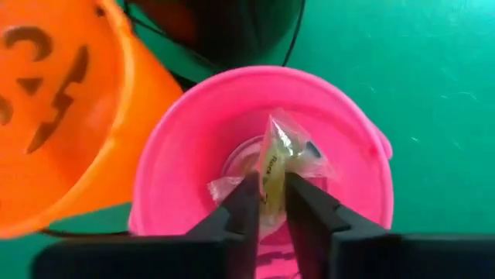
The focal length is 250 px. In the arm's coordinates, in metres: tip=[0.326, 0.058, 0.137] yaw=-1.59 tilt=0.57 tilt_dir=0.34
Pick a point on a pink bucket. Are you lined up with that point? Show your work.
Pink bucket: at (193, 139)
Going straight down, the gripper lands at: (275, 183)
Offset right in the picture: about -0.070 m
Offset up in the picture: about 0.032 m
Picture right, in the arm's axes = (cos(yaw), sin(yaw)) = (cos(-1.59), sin(-1.59)) = (-0.019, -1.000)
Picture up, in the arm's axes = (-sin(yaw), cos(yaw)) = (1.000, -0.019)
Move = offset right * picture right + offset up * picture up = -0.070 * (-0.019, -1.000) + 0.032 * (1.000, -0.019) = (0.033, 0.069) m
New position = tip + move = (0.326, 0.058) + (0.033, 0.069) = (0.359, 0.127) m
Distance to move = sqrt(0.033^2 + 0.069^2) = 0.076 m
Lined up (within 0.02 m)? 0.076 >= 0.02, so no
